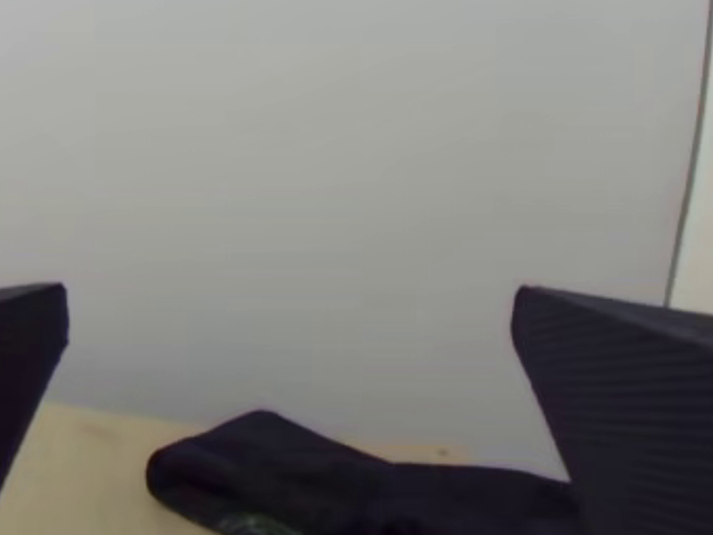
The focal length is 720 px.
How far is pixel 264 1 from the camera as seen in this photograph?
589mm

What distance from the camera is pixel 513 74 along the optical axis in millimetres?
667

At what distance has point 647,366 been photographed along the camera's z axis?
0.077m

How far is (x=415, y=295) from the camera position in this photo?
688mm

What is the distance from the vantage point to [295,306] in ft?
2.156

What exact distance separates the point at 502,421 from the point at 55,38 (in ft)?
1.896

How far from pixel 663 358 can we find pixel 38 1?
23.68 inches

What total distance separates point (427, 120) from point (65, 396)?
419 mm

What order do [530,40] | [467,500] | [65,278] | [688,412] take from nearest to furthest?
[688,412], [467,500], [65,278], [530,40]

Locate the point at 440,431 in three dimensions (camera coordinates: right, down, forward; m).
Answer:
(0.086, 0.171, 0.727)

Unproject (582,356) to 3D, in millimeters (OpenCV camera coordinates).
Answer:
(30, 13, 92)

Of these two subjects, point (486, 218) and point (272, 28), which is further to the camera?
point (486, 218)

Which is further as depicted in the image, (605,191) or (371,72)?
(605,191)

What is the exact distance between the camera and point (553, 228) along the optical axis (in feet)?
2.349

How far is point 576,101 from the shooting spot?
2.274 feet

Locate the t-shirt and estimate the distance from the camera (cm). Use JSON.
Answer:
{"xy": [398, 529], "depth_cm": 38.1}

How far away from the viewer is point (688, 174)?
29.73 inches

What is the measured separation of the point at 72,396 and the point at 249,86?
0.325 metres
